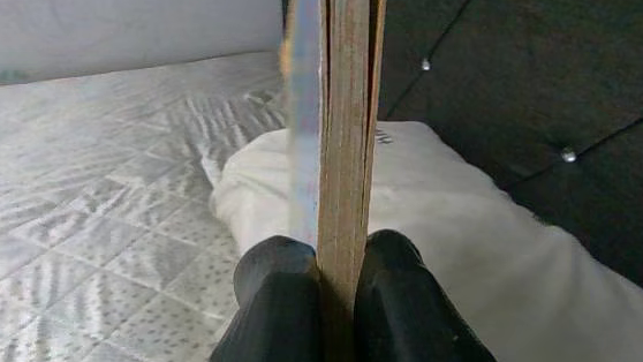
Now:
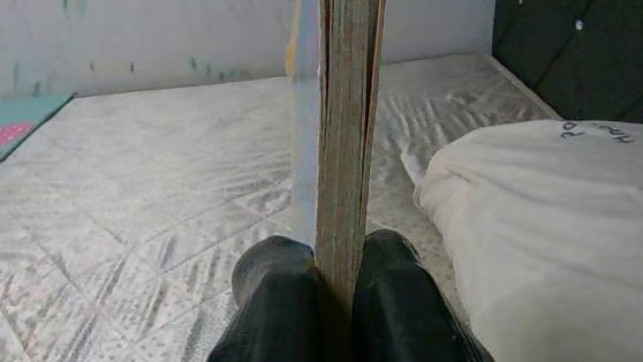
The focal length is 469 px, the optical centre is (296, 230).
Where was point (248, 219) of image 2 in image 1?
[28, 253]
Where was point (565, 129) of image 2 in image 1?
hidden
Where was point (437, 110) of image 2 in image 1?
[235, 110]
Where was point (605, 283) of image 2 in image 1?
hidden
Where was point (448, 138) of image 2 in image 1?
[247, 139]
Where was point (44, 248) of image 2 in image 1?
out of view
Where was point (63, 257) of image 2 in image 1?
out of view
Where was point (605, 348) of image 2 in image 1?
hidden
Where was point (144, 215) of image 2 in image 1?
out of view
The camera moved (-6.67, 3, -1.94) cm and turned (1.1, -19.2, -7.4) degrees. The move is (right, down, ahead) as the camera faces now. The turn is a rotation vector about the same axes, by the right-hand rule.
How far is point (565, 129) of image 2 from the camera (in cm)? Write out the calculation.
In image 1: hidden, so can't triangulate
Depth by eye: about 59.2 cm
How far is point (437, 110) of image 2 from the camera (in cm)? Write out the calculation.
In image 1: (235, 110)
Lens distortion: small
Corrected for the turn = (235, 110) rotated by (-1.1, 19.2, 7.4) degrees = (409, 121)
Parallax in x = 409 - 437 = -28 px
Pixels from centre = 409 - 296 = 113 px
Depth = (focal length * move right - pixels from centre * move ahead) / parallax = (469 * (-6.67) - 113 * (-1.94)) / (-28) = (-3128.23 - (-219.22)) / (-28) = -2909.01 / (-28) = 103.9 cm
